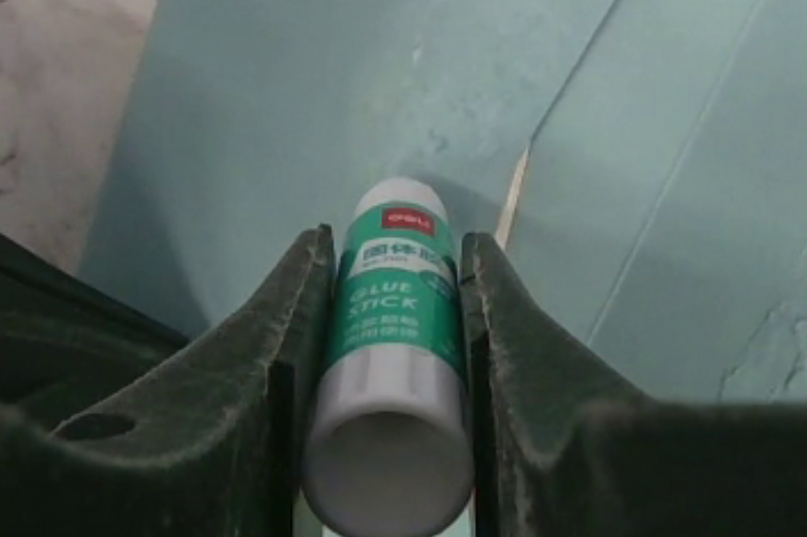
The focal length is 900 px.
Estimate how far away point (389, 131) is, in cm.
18.4
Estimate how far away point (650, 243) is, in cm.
17.8
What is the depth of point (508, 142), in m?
0.18
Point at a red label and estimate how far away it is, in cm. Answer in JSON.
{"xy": [398, 215], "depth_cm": 14.5}
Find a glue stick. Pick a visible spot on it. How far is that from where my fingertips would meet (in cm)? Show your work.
Where the fingertips would meet: pixel (408, 254), depth ≈ 14.9 cm
Glue stick: pixel (387, 451), depth ≈ 9.9 cm
Ahead = object depth − fingertip depth = 9.9 − 14.9 = -5.0 cm
Right of the fingertips ≈ 0.0 cm
Down from the fingertips ≈ 1.5 cm
Distance = √(ahead² + right² + down²) = √((-5.0)² + 0.0² + 1.5²) = 5.2 cm
